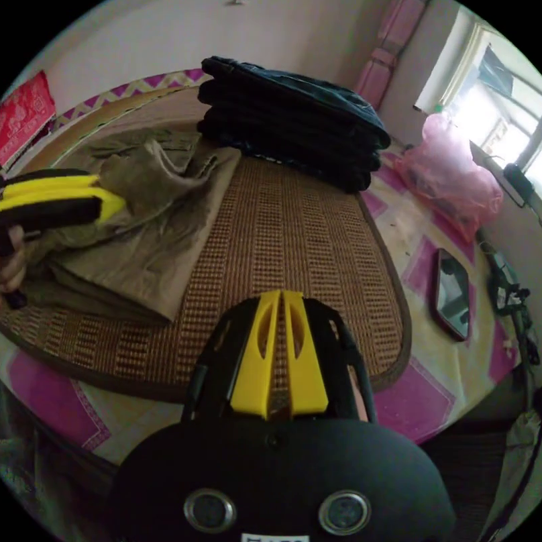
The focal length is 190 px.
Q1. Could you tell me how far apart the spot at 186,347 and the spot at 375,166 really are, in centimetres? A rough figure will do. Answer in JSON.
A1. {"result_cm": 45}

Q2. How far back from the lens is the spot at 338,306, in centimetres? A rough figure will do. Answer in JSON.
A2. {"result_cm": 23}

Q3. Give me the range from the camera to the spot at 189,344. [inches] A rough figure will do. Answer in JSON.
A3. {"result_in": 7}

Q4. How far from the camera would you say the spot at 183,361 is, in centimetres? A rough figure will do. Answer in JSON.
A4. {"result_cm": 17}

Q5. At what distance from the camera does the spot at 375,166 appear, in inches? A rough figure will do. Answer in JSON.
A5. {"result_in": 13}

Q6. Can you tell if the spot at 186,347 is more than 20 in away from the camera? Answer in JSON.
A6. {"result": false}

